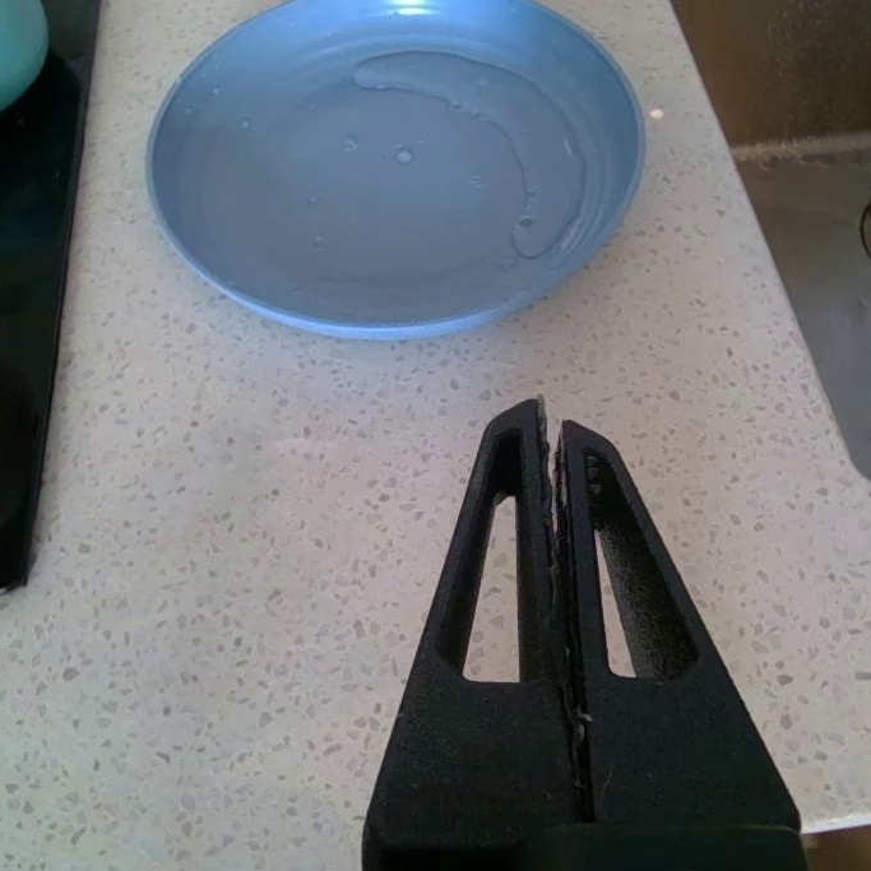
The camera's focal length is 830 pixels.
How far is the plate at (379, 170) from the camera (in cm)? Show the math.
True span ≈ 20.2 cm
Edges: (148, 170), (640, 170)
Apparent span = 640 − 148 = 492 px
Depth = focal length × true span ÷ apparent span = 830 × 20.2 ÷ 492 = 34.1 cm
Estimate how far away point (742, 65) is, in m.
0.603
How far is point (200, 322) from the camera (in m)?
0.340
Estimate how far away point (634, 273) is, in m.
0.344
